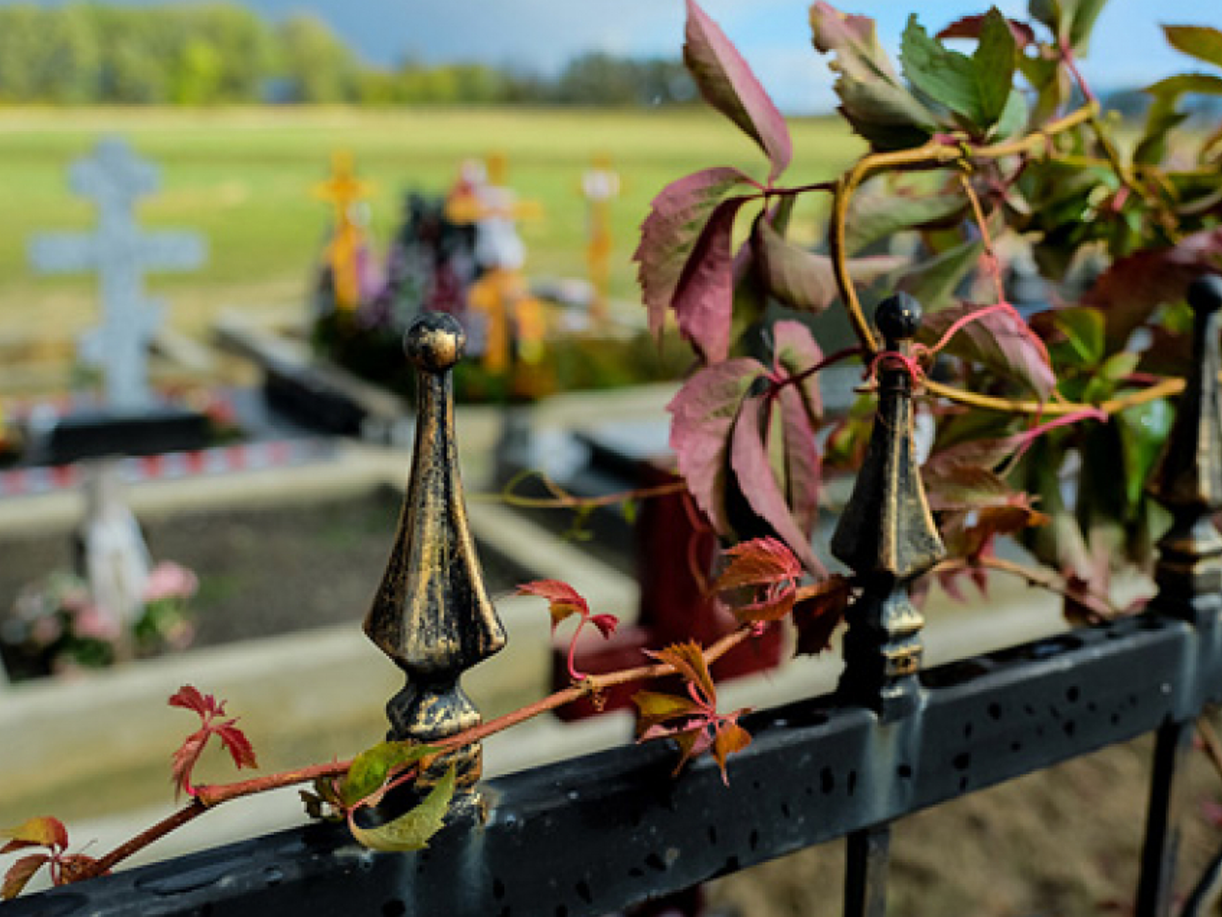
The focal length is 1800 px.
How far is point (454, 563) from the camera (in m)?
0.552
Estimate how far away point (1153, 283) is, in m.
0.676
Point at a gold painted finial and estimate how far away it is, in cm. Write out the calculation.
Pixel: (434, 570)
Edges: (434, 313), (458, 802)
Span in pixels = √((458 - 434)² + (802 - 313)²) = 490 px
True span ≈ 14.9 cm
Distance = focal length × true span / span in pixels = 1800 × 14.9 / 490 = 54.7 cm
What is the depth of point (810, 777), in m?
0.595
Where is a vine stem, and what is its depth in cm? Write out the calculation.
Pixel: (447, 744)
Edges: (95, 864), (822, 583)
Span in pixels = √((822 - 95)² + (864 - 583)²) = 779 px
True span ≈ 23.3 cm
Distance = focal length × true span / span in pixels = 1800 × 23.3 / 779 = 53.8 cm
